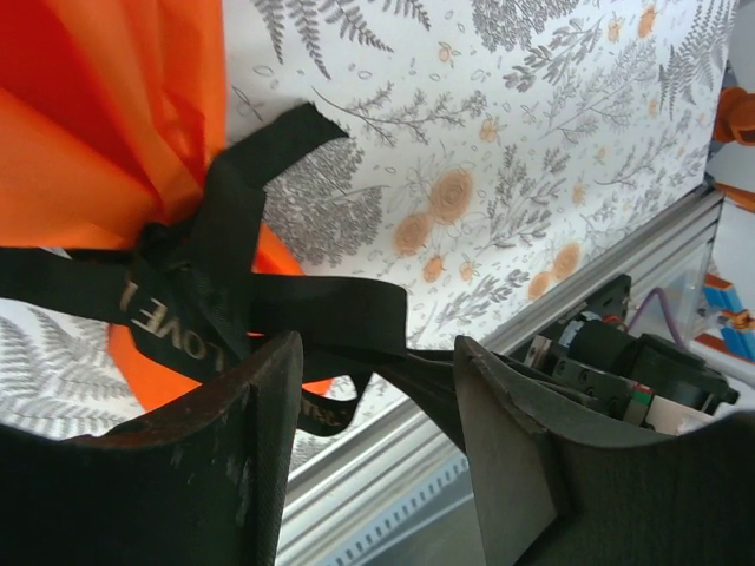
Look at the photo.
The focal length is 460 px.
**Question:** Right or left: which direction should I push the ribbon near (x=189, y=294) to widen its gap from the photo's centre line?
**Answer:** left

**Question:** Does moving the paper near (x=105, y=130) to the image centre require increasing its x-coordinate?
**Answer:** yes

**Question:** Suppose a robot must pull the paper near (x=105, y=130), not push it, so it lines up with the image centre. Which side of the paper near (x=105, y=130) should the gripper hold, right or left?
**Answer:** right

